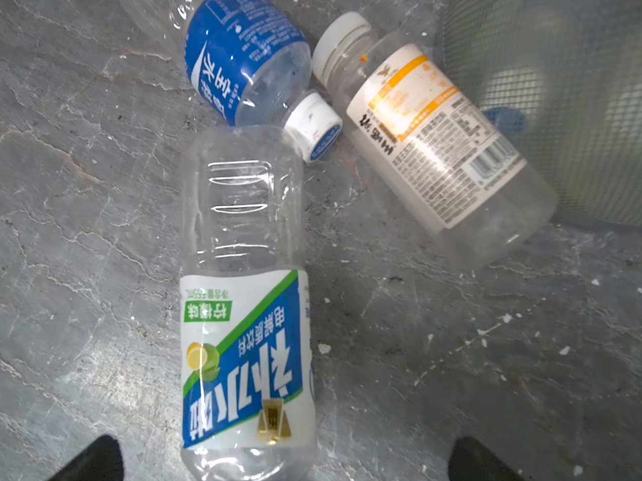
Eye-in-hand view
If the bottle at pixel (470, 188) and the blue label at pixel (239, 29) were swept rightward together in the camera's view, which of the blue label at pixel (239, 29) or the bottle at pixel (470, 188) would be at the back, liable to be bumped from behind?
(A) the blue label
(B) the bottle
A
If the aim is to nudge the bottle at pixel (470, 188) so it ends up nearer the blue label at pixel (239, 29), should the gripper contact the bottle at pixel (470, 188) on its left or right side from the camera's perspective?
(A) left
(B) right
B
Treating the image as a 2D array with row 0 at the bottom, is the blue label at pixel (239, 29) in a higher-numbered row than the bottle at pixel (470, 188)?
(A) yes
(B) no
A
